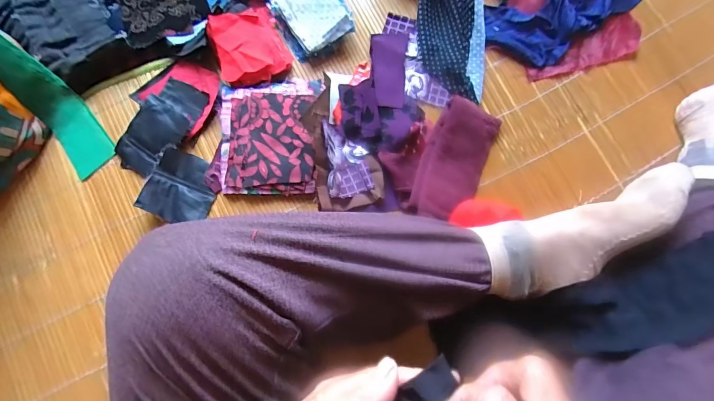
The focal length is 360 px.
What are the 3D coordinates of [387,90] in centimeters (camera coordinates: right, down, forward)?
(3.6, -12.8, 42.2)

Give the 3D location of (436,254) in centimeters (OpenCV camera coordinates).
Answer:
(7.0, 4.8, 32.0)

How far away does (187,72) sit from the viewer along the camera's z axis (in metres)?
0.41

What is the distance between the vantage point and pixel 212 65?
40.8 centimetres

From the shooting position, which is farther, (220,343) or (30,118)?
(30,118)

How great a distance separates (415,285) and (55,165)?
0.41m

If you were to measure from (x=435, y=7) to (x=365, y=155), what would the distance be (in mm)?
205

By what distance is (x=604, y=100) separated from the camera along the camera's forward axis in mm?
441

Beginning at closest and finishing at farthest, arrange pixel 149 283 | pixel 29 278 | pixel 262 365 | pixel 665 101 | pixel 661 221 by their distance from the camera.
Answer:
pixel 149 283
pixel 262 365
pixel 661 221
pixel 29 278
pixel 665 101

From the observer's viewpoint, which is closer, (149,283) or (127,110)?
(149,283)

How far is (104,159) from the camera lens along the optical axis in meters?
0.40

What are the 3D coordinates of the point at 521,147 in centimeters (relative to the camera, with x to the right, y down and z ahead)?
(19.6, -6.3, 43.2)

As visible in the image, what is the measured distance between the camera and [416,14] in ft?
1.45

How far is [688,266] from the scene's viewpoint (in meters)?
0.34

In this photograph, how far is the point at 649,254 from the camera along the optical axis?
14.21 inches

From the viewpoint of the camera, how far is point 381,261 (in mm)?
295

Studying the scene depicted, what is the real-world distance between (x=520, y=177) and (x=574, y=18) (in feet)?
0.67

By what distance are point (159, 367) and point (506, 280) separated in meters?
0.30

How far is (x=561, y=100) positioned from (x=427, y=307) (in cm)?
31.5

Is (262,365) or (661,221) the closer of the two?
(262,365)

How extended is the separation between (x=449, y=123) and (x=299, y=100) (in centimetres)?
17.1

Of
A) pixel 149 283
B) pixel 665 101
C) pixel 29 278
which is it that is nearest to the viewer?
pixel 149 283

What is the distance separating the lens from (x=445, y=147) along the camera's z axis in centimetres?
41.0
